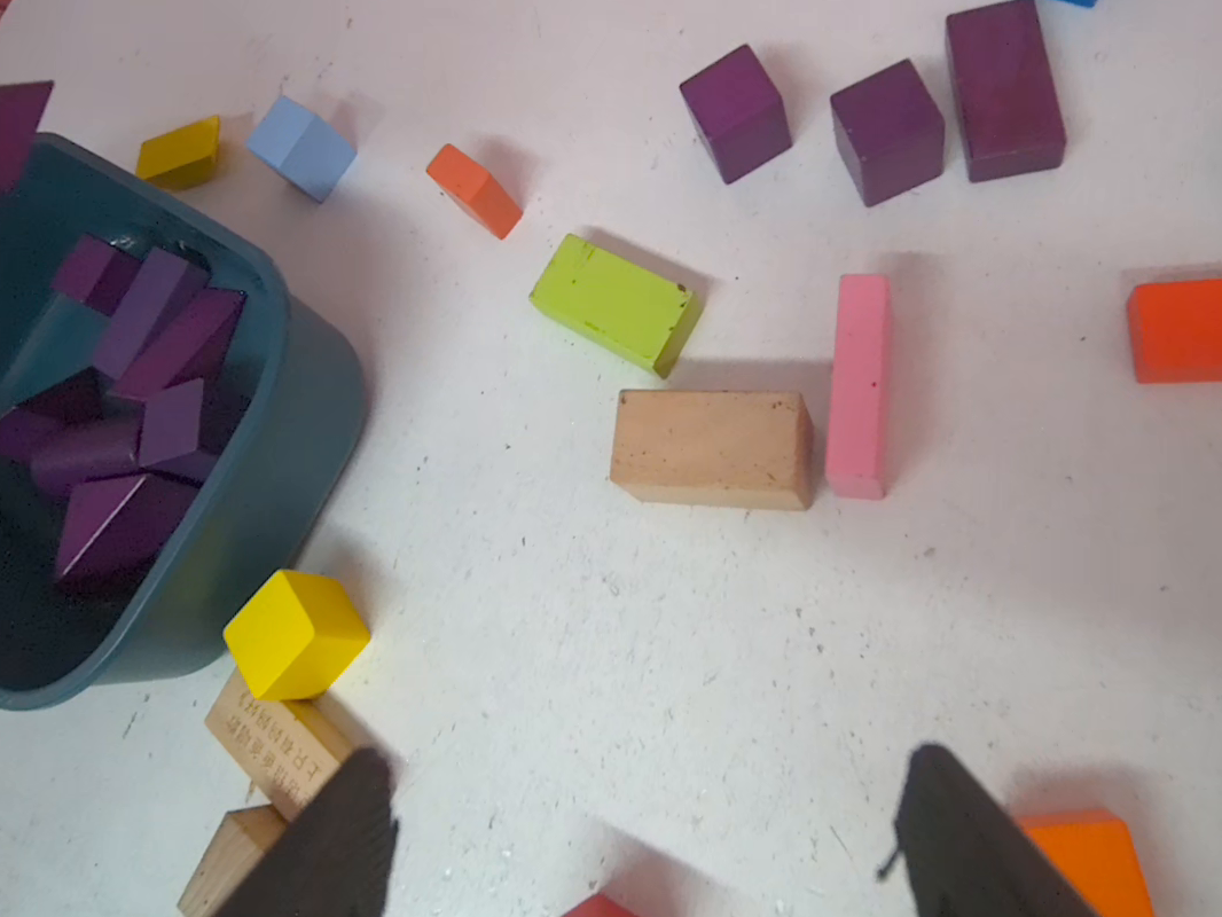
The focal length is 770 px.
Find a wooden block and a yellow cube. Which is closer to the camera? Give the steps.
Wooden block: pixel (712, 445), depth ≈ 24.2 cm
Yellow cube: pixel (292, 633), depth ≈ 26.7 cm
Depths: 24.2 < 26.7
Closer to the camera: wooden block
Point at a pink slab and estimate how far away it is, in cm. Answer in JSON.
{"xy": [859, 381], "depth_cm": 23.6}
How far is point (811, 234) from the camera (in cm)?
29.0
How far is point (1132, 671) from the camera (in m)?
0.211
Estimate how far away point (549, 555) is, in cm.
27.9
